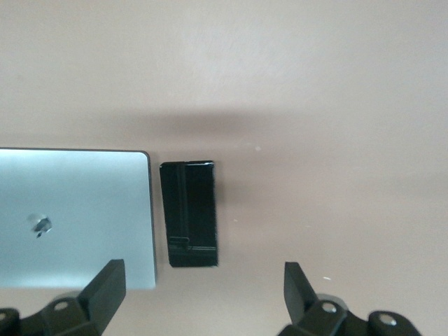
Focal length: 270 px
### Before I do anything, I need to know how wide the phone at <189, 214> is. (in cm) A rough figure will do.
7

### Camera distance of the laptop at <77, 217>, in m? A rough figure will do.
0.37

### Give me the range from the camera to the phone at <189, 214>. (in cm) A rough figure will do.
37

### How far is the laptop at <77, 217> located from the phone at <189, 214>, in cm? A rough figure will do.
15

